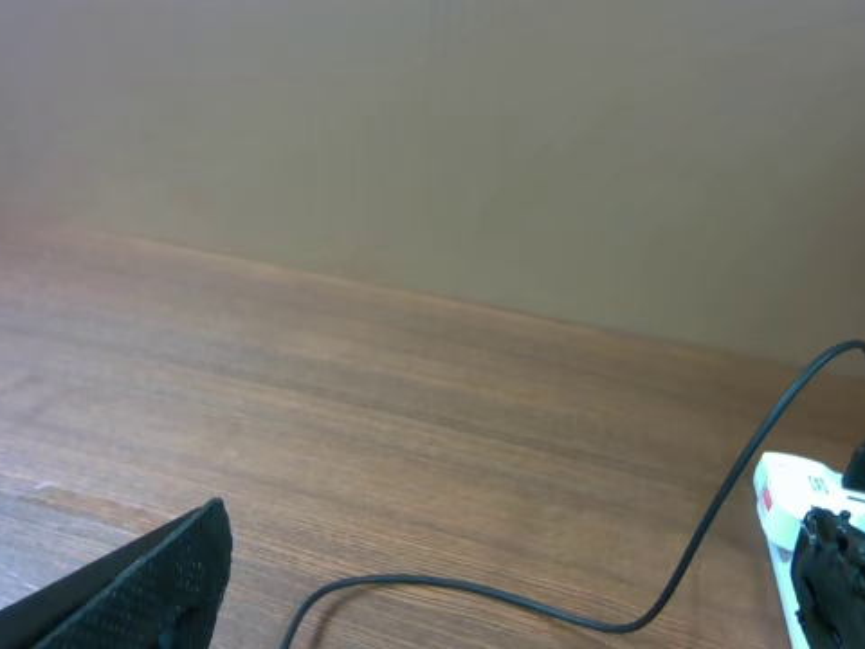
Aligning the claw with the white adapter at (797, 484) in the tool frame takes 16 cm to the right and 15 cm down.
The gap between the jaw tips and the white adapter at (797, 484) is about 29 cm.
